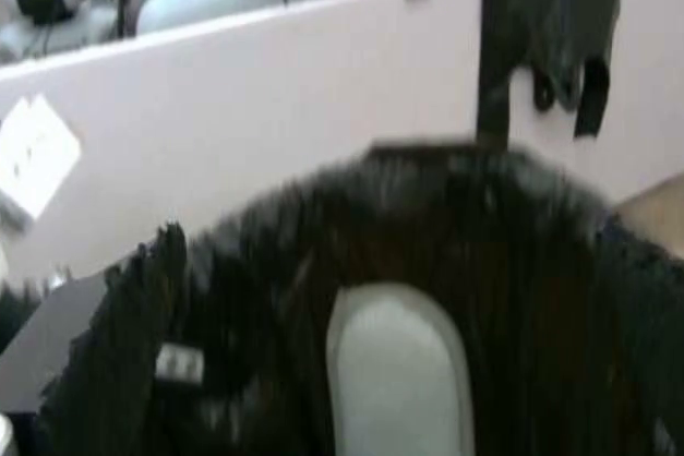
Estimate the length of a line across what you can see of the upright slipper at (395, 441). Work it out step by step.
Actual span ≈ 7.7 cm
Edge pixels: (335, 448), (473, 434)
Apparent span = √((473 - 335)² + (448 - 434)²) = 139 px
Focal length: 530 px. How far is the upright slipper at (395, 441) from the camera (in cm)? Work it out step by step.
Depth = focal length · actual span / apparent span = 530 · 7.7 / 139 = 29.4 cm
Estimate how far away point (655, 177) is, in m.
1.086
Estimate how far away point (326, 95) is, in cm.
72.1
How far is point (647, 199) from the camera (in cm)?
110.6
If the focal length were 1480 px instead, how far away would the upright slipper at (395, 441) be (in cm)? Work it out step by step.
Depth = focal length · actual span / apparent span = 1480 · 7.7 / 139 = 82.0 cm
